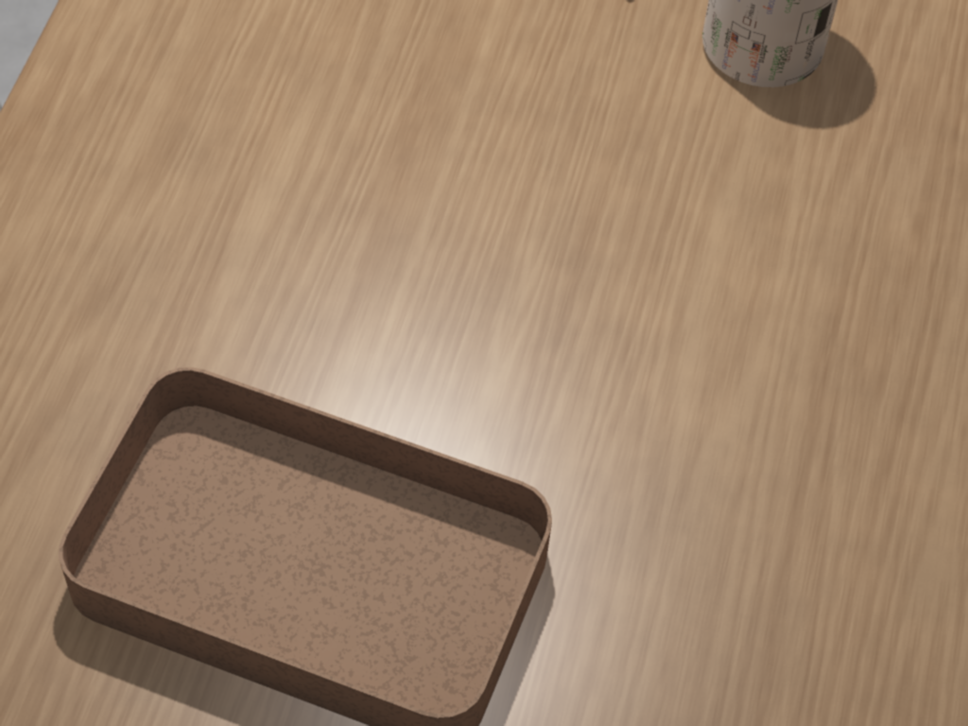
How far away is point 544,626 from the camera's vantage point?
1.055 meters

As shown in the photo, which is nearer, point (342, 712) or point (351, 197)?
point (342, 712)

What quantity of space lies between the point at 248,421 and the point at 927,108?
49.0 cm

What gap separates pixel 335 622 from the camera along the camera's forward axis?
41.26 inches

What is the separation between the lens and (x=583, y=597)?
1065mm

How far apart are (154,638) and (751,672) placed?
317mm

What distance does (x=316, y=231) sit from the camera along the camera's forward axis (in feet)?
3.916

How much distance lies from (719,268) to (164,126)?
36.0 centimetres

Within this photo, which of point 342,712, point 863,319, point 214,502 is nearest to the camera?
point 342,712

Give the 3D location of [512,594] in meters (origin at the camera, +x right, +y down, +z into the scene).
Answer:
(0.016, 0.125, 1.061)

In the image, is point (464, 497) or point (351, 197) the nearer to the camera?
point (464, 497)

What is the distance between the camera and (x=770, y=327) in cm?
116.7

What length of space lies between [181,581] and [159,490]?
0.193ft

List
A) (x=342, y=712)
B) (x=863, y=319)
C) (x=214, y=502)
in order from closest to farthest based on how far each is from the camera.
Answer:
(x=342, y=712) < (x=214, y=502) < (x=863, y=319)

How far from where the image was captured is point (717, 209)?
47.81 inches

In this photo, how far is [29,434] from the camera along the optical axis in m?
1.108

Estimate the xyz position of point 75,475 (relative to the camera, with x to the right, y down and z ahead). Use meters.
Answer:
(-0.228, 0.063, 1.094)

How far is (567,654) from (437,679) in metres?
0.072

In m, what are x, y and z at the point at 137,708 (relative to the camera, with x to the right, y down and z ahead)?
(-0.180, 0.180, 1.020)

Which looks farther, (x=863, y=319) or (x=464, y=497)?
(x=863, y=319)

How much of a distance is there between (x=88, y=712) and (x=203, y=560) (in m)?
0.103

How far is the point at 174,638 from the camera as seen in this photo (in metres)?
1.023

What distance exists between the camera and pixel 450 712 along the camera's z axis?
1022 millimetres
